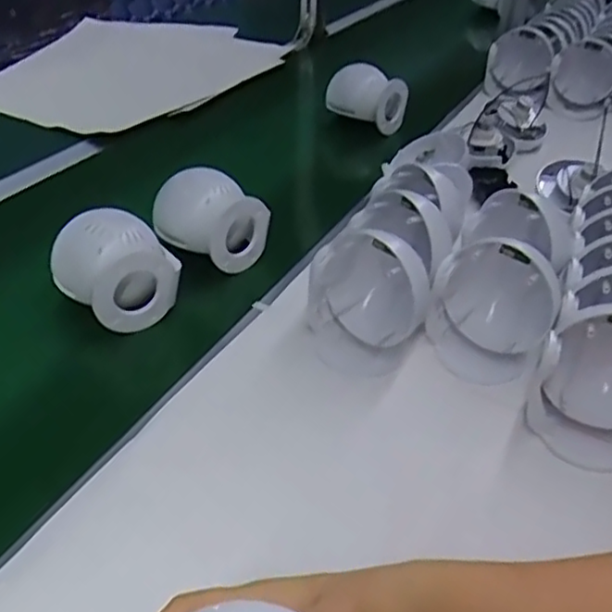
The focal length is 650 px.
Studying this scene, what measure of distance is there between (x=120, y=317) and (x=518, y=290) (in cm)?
37.7

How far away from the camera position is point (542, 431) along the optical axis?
0.561 metres

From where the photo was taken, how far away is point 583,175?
825 mm

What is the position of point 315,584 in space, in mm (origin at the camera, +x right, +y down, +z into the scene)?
(5, 145, 339)

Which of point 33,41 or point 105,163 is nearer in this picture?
point 105,163

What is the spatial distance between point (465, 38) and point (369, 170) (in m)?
0.854

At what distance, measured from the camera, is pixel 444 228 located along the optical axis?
2.106 ft

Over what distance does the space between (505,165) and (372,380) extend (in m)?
0.481

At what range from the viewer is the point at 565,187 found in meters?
0.857

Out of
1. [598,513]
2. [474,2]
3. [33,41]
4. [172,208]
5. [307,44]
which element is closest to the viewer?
[598,513]

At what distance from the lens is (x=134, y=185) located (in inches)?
40.85

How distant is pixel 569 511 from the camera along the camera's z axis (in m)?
0.581

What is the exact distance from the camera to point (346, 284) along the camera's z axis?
2.088ft

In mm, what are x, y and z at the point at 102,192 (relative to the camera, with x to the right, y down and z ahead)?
(-316, -177, 1009)

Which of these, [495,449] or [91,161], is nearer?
[495,449]

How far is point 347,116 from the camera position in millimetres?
1058

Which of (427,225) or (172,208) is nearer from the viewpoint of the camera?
(427,225)

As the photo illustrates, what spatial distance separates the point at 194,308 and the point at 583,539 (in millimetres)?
460

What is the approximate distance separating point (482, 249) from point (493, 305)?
59mm

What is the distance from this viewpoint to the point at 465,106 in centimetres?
127.7

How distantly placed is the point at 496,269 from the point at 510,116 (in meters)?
0.510

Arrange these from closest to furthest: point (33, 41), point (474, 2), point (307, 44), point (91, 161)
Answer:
point (91, 161) → point (307, 44) → point (474, 2) → point (33, 41)

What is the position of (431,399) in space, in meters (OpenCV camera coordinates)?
(0.118, 0.088, 0.612)
